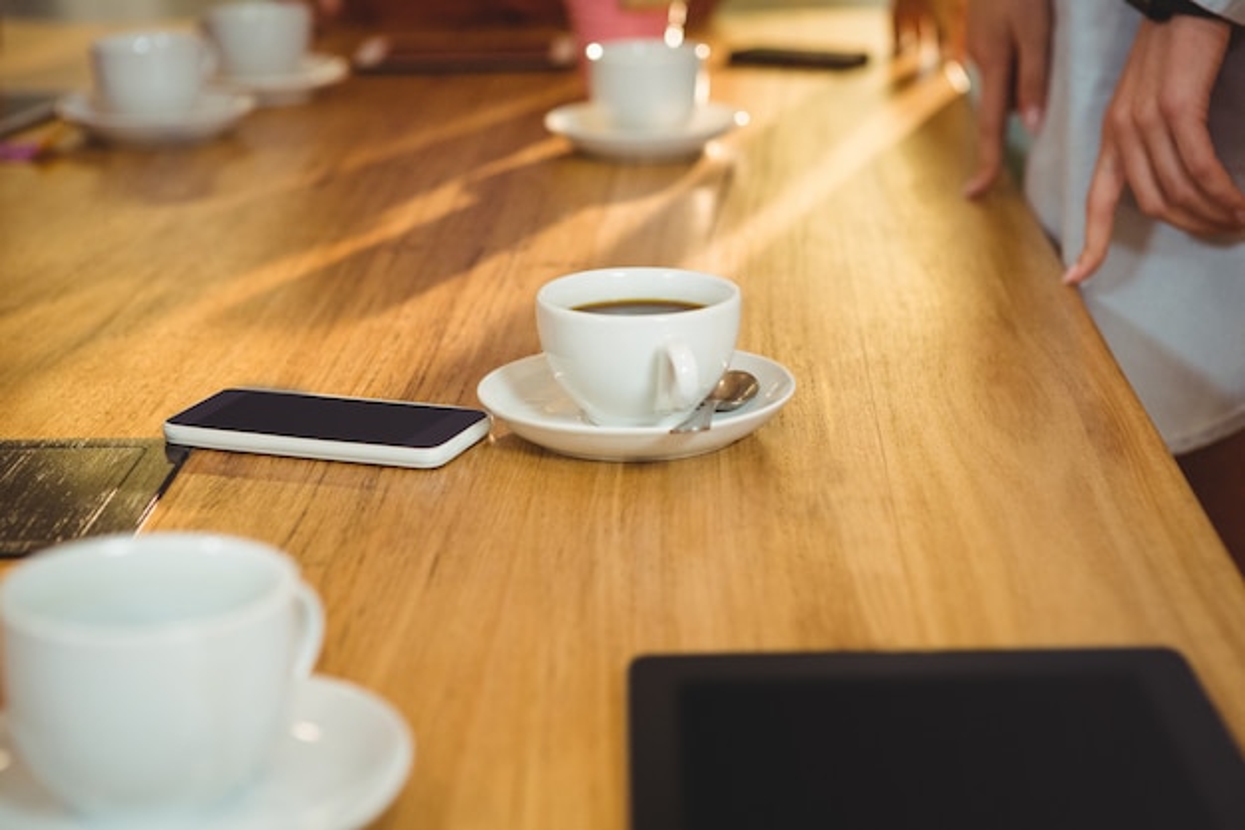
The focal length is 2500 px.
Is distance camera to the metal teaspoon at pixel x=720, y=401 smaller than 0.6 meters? no
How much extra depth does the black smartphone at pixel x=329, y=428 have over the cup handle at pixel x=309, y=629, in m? About 0.245 meters.
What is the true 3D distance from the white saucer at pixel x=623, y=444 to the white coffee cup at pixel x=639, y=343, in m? My estimate is 0.045 meters.
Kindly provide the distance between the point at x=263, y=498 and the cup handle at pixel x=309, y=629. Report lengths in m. Looks like 0.210 meters.
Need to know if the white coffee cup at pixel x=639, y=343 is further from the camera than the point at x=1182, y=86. no
